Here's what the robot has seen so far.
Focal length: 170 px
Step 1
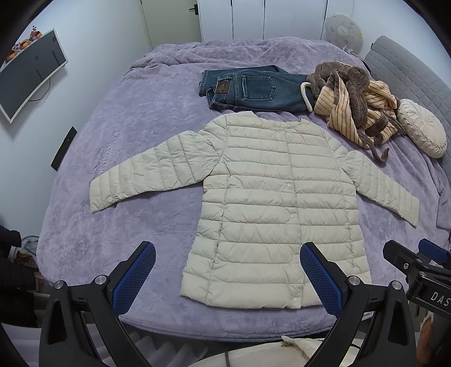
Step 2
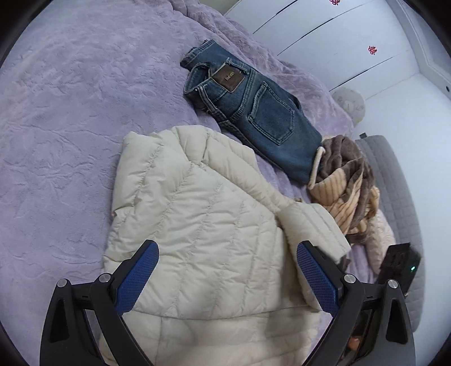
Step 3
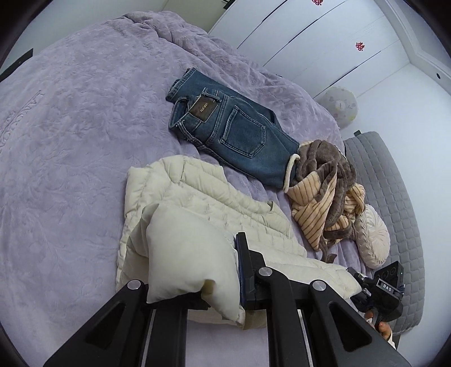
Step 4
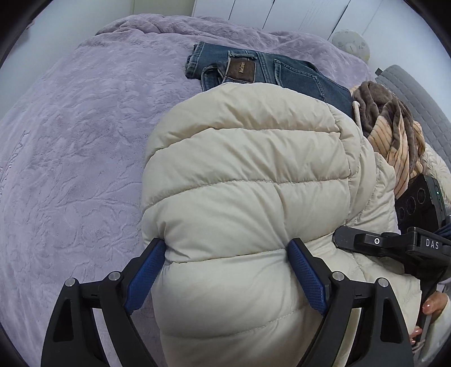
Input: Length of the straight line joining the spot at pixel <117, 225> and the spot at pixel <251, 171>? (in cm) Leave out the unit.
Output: 13.5
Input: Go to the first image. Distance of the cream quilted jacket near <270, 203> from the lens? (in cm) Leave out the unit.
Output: 37.3
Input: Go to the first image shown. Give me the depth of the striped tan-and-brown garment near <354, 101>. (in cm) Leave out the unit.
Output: 42.1
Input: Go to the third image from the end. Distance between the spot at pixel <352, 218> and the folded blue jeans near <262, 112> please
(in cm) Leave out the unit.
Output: 38.4
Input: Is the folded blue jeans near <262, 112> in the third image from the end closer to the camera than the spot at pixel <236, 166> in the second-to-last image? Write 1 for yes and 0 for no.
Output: 1
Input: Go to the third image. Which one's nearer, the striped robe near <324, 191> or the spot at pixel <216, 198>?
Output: spot at pixel <216, 198>
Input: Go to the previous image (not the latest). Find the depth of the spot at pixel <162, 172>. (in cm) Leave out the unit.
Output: 28.5
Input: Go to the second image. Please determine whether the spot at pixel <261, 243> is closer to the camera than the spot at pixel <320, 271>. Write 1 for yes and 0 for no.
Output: 0
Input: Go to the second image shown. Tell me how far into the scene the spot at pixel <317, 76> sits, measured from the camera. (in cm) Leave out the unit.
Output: 144.9
